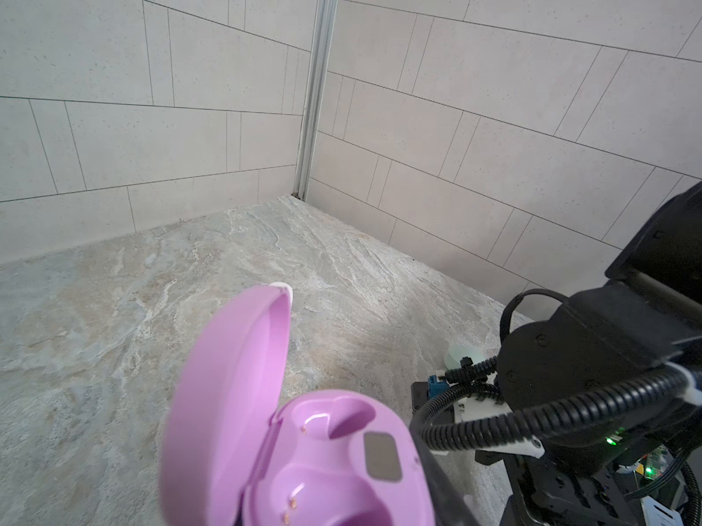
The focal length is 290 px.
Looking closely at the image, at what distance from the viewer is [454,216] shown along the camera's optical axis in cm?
71.3

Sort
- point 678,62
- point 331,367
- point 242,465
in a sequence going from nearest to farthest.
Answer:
point 242,465
point 331,367
point 678,62

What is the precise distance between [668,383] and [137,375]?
419mm

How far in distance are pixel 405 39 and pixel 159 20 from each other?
0.464 meters

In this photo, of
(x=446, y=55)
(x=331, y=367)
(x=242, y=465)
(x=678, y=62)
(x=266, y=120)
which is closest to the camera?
(x=242, y=465)

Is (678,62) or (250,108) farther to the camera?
(250,108)

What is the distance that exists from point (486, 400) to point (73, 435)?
1.193 feet

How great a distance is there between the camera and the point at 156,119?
20.32 inches

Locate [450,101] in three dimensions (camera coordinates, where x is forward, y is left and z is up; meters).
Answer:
(0.649, -0.208, 0.317)

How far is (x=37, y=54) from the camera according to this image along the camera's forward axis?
37.2 centimetres

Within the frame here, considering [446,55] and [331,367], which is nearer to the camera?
[331,367]

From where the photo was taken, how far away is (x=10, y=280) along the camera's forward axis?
0.373 metres

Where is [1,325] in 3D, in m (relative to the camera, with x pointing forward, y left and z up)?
(0.321, 0.409, -0.067)

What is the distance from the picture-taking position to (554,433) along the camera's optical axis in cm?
11.4

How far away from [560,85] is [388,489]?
69.7cm

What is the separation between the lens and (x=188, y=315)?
15.79 inches

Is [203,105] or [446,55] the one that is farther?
[446,55]

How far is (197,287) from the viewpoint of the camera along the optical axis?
45.1cm

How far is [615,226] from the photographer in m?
0.570

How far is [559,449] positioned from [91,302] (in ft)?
1.749

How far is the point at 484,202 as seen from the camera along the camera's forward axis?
67.2 cm

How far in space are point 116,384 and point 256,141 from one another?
0.573 metres

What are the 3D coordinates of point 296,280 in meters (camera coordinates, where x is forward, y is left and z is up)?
(0.530, 0.101, -0.031)
